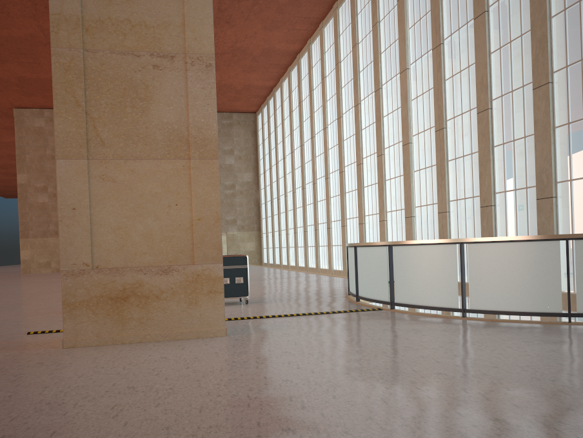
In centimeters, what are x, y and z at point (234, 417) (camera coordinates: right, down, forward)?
(-59, 204, 578)

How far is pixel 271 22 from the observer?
1595 inches

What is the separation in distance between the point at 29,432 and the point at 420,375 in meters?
4.60

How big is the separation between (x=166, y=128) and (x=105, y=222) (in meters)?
2.17

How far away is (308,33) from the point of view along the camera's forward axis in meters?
42.8

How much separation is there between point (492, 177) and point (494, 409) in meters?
16.3

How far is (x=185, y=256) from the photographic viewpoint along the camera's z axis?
11.2 m

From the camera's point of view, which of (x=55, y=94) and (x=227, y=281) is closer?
(x=55, y=94)

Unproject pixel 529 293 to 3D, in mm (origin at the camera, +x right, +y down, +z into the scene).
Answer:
(4858, 1522, 11519)

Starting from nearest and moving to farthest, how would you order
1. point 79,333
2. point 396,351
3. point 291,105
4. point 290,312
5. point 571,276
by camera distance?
point 396,351 < point 79,333 < point 290,312 < point 571,276 < point 291,105

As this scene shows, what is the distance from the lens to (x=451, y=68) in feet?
77.7

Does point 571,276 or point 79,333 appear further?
point 571,276

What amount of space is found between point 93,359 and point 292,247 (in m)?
42.3

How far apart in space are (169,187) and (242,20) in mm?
31646

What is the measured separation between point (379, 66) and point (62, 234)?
23.5 meters

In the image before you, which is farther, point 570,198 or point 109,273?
point 570,198

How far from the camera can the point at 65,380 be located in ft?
25.8

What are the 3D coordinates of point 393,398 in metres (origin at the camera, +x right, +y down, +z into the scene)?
(1.13, 1.99, 6.20)

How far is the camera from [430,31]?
25.4 metres

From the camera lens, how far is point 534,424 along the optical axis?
5151mm

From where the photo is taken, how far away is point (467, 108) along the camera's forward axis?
22.5m

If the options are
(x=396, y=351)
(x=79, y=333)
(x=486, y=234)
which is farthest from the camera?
(x=486, y=234)

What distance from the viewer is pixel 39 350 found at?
34.4ft
